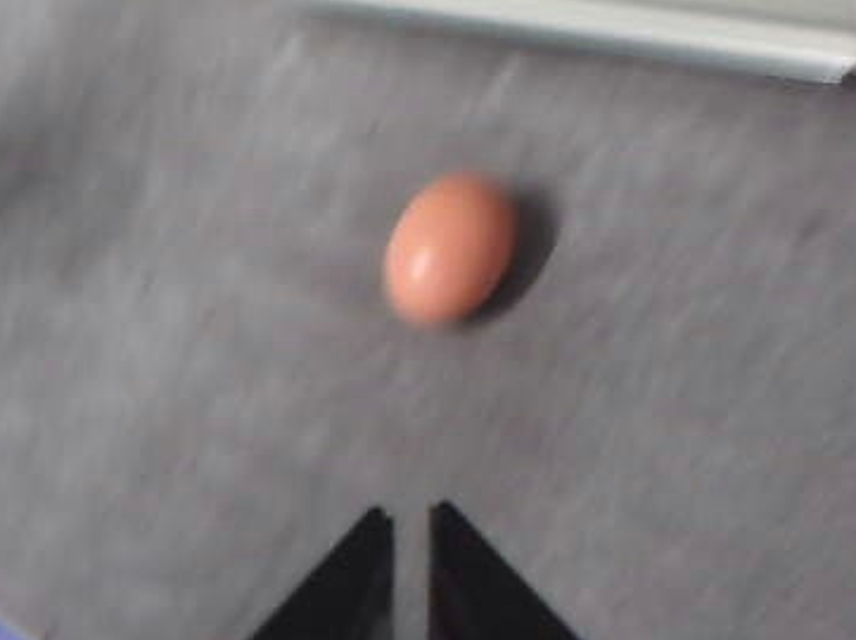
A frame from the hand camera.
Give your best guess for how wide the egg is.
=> about 4.3cm
